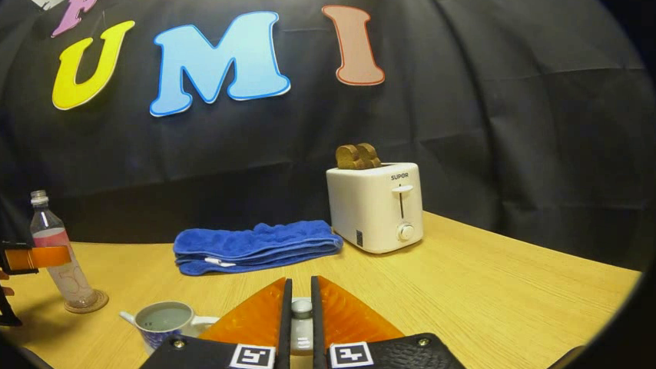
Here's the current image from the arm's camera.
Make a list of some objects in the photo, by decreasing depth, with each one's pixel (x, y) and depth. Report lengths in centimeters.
1. colorful letter cutout: [359, 67]; 66.6 cm
2. colorful letter cutout: [247, 41]; 61.3 cm
3. blue towel: [197, 251]; 44.7 cm
4. white toaster: [378, 210]; 39.6 cm

